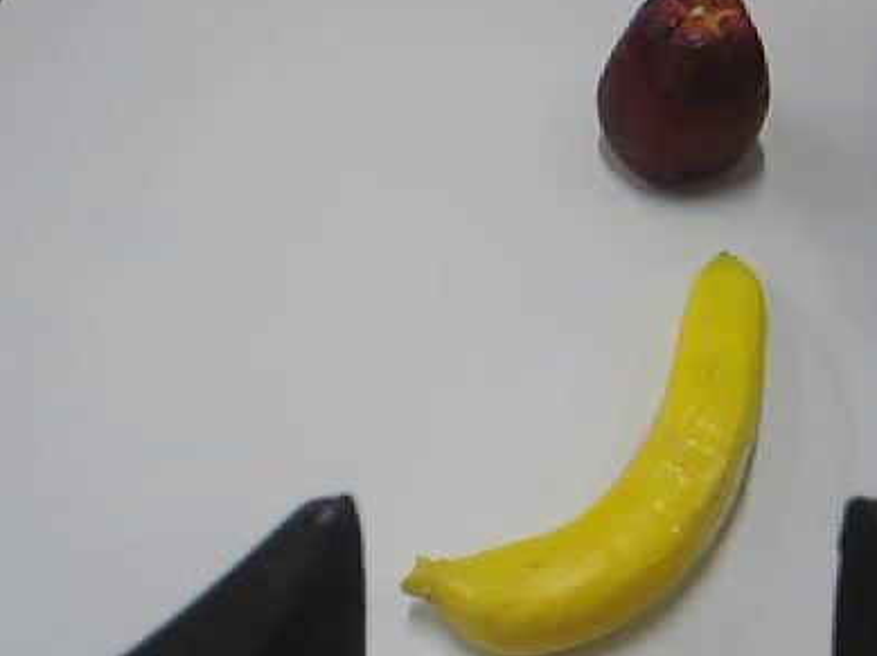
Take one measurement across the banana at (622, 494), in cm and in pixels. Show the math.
True span: about 14.5 cm
Endpoints: (476, 643), (766, 349)
Apparent span = sqrt((766 - 476)^2 + (643 - 349)^2) = 413 px
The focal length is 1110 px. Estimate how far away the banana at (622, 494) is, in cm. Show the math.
Depth = focal length * true span / apparent span = 1110 * 14.5 / 413 = 39.0 cm
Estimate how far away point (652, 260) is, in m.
0.463
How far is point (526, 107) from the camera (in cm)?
52.7
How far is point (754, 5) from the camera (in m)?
0.580
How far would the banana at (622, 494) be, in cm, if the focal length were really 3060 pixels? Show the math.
Depth = focal length * true span / apparent span = 3060 * 14.5 / 413 = 107.4 cm
